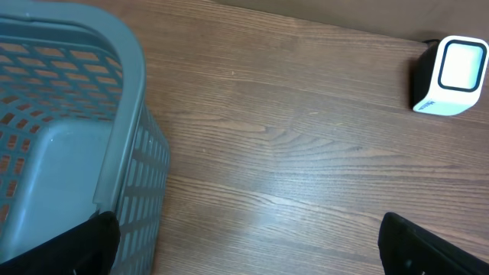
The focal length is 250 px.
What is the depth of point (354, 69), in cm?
50.8
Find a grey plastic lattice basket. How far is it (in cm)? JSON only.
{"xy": [85, 153], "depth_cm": 44.4}
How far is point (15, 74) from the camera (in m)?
0.29
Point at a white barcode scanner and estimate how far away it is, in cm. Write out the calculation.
Location: (448, 72)
Edges: (443, 115), (455, 36)
Apparent size = sqrt((455 - 443)^2 + (115 - 36)^2) = 80 px
Actual size ≈ 14.0 cm
Depth = focal length * actual size / apparent size = 250 * 14.0 / 80 = 43.8 cm
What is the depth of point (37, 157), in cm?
43.4
